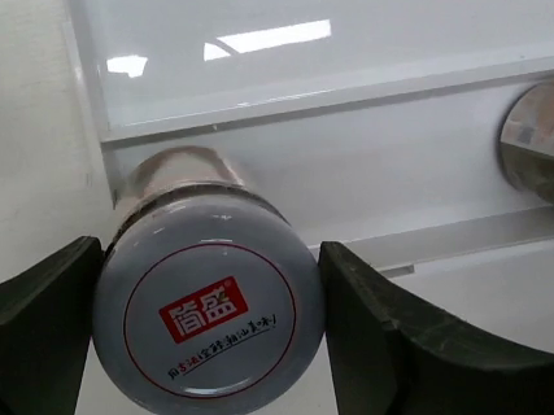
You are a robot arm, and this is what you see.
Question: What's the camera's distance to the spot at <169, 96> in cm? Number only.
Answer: 23.5

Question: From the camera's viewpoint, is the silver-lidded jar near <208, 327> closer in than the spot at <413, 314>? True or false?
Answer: false

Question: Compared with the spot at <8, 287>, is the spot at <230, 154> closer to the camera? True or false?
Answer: false

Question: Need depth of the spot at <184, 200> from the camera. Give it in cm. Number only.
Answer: 12.4

